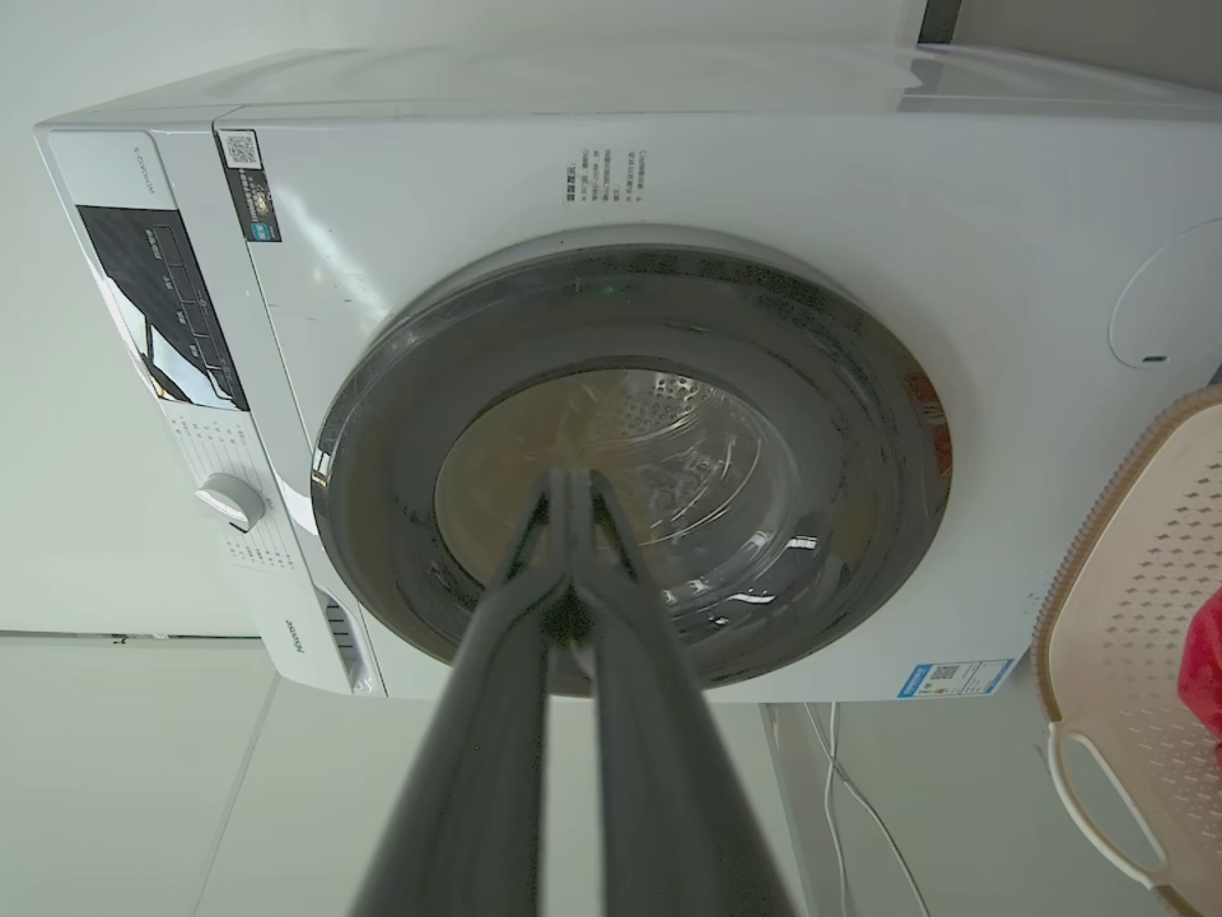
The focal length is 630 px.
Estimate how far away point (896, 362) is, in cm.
39.7
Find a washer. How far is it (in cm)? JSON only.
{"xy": [371, 278], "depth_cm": 41.2}
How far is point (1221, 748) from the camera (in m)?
0.422
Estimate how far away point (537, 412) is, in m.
0.521
